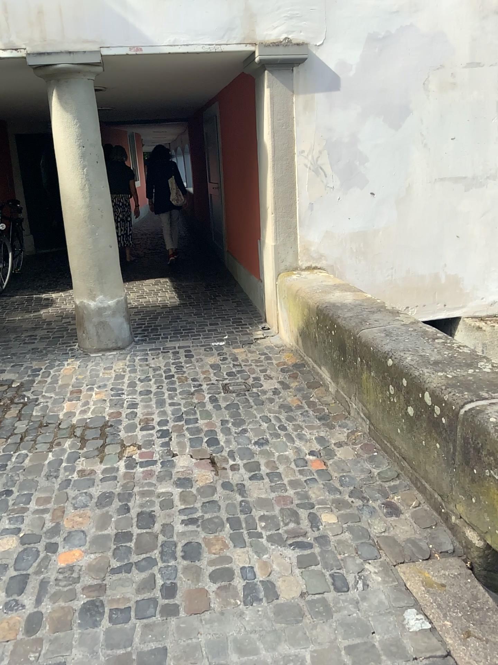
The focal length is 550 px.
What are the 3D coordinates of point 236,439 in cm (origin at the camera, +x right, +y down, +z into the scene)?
(-7, 64, 313)

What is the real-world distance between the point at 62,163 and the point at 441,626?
152 inches

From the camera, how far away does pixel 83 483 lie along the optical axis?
2.73 metres

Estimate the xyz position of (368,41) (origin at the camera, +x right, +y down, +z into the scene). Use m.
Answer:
(0.94, -2.20, 4.29)

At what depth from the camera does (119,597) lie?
2014 mm

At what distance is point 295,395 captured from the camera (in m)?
3.66

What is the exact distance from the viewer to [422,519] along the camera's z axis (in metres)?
2.40

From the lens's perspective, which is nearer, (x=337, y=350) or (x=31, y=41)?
(x=337, y=350)

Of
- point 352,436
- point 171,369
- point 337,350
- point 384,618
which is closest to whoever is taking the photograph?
point 384,618

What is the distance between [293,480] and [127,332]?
2.50 meters

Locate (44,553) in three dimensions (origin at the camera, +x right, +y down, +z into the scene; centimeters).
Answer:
(-83, 92, 224)

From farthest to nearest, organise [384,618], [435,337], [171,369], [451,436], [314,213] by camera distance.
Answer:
1. [314,213]
2. [171,369]
3. [435,337]
4. [451,436]
5. [384,618]

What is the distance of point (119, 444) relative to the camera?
310 cm

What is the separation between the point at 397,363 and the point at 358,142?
8.16 ft

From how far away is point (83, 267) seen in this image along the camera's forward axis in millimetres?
4473

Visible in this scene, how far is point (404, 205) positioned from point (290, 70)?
1.45 metres

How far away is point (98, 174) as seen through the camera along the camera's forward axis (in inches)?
167

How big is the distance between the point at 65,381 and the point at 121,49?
242 centimetres

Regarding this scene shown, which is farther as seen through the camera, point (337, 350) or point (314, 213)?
point (314, 213)

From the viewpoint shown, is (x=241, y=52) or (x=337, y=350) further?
(x=241, y=52)

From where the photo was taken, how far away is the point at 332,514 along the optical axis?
245 cm

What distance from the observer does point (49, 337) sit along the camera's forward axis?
4.88 m

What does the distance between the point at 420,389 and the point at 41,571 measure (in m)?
1.72
